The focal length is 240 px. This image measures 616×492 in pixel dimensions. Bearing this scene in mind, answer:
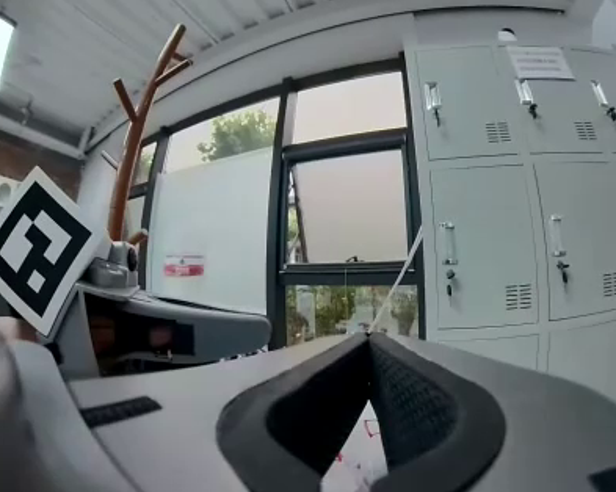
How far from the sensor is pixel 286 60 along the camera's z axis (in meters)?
1.54

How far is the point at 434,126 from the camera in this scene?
546 mm

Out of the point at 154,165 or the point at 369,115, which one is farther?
the point at 154,165

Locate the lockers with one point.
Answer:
(555, 231)

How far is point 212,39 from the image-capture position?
157.6 centimetres

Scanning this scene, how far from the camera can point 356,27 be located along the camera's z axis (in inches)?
46.85

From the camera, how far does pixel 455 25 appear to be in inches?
35.59

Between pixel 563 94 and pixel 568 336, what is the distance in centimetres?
71.4

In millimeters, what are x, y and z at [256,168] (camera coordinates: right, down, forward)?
(-418, -594, 1819)

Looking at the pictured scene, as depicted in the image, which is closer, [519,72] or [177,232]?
[519,72]

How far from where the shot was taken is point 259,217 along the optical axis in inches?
69.32

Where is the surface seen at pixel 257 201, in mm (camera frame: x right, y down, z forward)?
(-380, -327, 1781)

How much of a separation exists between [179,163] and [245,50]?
4.429 feet

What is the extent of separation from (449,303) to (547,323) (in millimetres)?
269

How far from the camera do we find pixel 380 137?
1.32 meters

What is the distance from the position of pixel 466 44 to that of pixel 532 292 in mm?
812

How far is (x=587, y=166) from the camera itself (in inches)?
13.05
